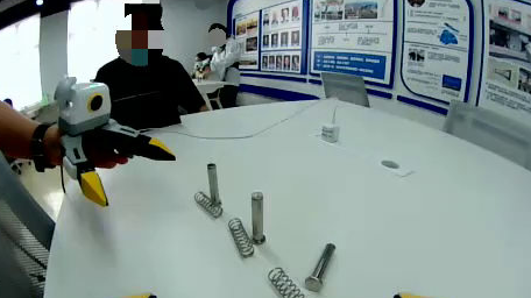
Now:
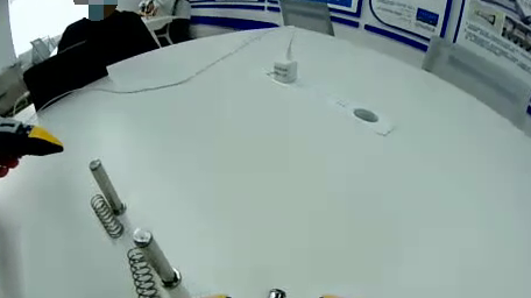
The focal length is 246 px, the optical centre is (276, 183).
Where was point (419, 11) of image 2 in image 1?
[444, 77]
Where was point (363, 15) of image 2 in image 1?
[396, 86]
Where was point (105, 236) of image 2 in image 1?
[207, 217]
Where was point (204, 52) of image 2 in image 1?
[264, 116]
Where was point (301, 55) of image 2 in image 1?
[342, 121]
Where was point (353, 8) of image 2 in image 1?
[386, 80]
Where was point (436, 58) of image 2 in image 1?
[455, 120]
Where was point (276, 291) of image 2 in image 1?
[331, 245]
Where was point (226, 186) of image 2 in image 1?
[295, 197]
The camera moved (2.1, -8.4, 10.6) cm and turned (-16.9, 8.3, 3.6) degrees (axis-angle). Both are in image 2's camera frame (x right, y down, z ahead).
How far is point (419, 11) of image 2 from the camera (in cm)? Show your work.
In image 1: (444, 77)
Lens distortion: too large to triangulate
Estimated depth ≈ 127.2 cm
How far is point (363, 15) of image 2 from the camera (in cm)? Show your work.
In image 1: (396, 86)
Lens distortion: too large to triangulate
Estimated depth ≈ 164.1 cm
